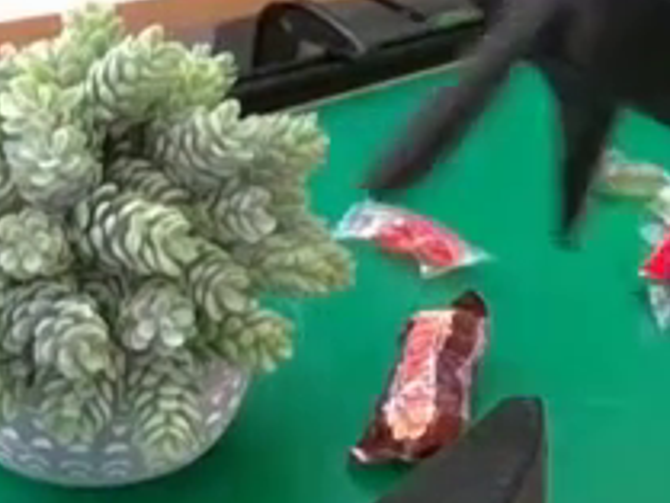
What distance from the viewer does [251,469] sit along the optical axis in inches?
14.90

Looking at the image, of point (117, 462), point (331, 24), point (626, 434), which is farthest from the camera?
point (331, 24)

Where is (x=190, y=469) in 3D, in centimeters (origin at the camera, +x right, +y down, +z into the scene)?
(-4.8, 7.6, 37.6)

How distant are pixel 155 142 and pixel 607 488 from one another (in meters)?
0.206

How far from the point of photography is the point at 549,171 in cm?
60.0

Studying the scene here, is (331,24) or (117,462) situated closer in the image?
(117,462)

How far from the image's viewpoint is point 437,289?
19.01 inches

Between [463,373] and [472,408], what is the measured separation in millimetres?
18

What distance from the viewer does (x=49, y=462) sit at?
33.6 centimetres

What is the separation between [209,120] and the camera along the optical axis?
29.7cm

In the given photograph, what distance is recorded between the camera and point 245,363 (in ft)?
1.015

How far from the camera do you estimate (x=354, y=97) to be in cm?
65.3

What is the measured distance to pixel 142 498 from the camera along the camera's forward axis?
1.191 ft

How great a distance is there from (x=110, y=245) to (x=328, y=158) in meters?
0.308

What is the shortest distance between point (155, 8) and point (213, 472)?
14.81 inches

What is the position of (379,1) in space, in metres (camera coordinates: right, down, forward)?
(0.036, -0.184, 0.776)

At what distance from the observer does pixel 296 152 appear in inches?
12.58

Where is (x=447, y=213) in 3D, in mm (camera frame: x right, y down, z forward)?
(60, -20, 546)

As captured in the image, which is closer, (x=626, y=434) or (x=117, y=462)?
(x=117, y=462)

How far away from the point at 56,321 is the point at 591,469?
0.697 ft

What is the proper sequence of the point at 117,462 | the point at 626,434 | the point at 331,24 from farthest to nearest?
1. the point at 331,24
2. the point at 626,434
3. the point at 117,462
